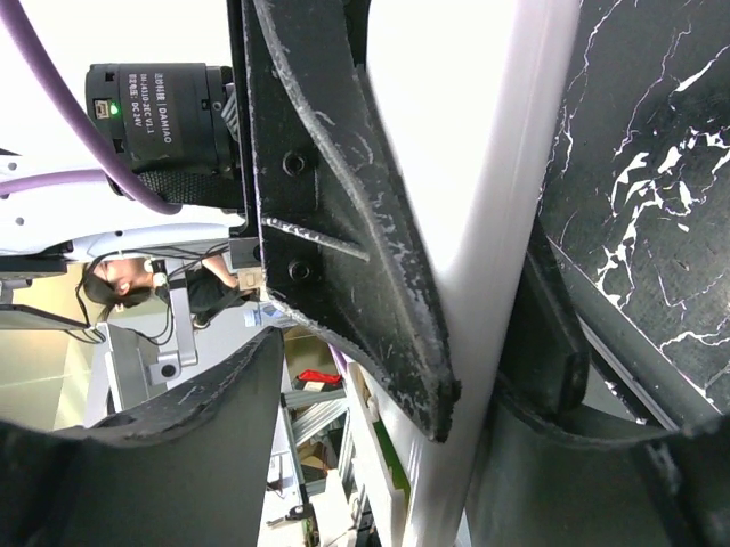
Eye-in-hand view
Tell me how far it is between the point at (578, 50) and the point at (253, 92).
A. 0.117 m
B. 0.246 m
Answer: B. 0.246 m
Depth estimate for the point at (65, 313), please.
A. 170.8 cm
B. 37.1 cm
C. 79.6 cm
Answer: C. 79.6 cm
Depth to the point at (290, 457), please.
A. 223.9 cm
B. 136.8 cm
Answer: A. 223.9 cm
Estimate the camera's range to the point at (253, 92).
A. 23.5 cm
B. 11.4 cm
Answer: B. 11.4 cm
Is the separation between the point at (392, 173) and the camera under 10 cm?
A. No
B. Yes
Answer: B. Yes
